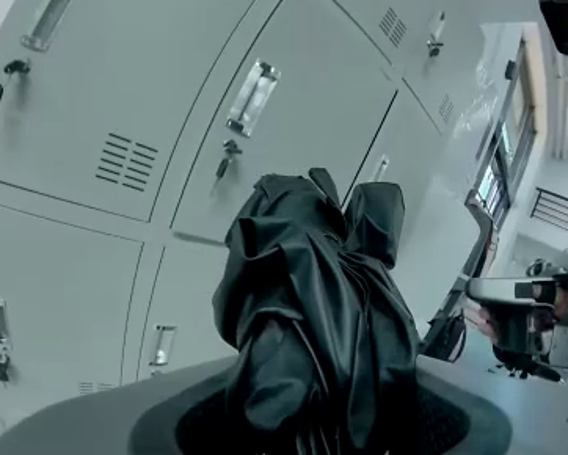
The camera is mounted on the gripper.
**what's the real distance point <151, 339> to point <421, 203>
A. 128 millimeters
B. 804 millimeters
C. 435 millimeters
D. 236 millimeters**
B

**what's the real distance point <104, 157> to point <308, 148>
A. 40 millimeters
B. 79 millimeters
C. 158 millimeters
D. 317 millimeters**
D

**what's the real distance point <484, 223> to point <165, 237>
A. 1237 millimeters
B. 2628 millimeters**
B

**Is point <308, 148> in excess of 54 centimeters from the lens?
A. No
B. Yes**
A

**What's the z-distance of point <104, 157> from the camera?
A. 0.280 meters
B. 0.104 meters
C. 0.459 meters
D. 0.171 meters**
A

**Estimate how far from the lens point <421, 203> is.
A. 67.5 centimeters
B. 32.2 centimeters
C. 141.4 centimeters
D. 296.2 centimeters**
A

